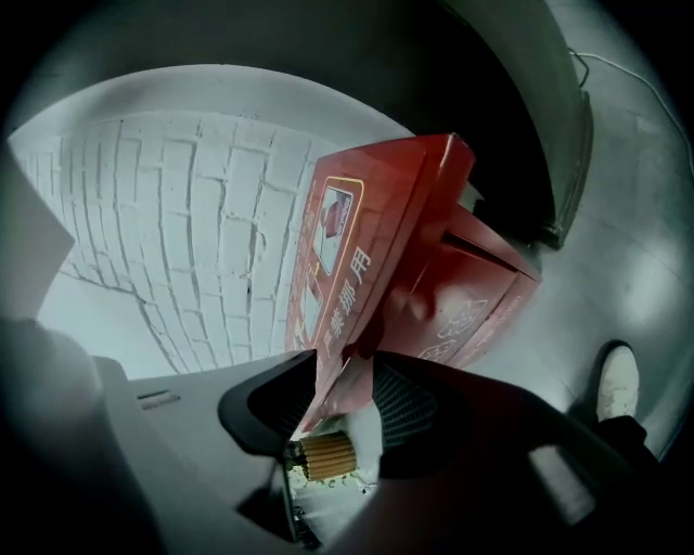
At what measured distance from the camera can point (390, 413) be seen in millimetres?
76

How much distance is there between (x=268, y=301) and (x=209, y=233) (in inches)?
7.35

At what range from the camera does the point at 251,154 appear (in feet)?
0.645

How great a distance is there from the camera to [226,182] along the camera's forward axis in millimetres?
205

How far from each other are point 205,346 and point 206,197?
1.348ft

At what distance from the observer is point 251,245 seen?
0.894 feet

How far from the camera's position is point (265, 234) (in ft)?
0.889

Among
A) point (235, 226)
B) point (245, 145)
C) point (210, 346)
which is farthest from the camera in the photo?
point (210, 346)

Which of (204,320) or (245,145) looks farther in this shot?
(204,320)

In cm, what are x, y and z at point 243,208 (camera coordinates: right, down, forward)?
(-17.5, -11.1, 23.6)

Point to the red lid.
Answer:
(369, 240)

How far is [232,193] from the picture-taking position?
0.218 metres

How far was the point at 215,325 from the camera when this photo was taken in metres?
0.337

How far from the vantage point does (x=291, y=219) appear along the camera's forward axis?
0.271 metres

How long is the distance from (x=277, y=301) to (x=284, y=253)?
12.3cm

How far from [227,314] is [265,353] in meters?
0.182

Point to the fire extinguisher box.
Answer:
[477,294]

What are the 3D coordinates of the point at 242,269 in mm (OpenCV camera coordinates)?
(-208, -11, 290)
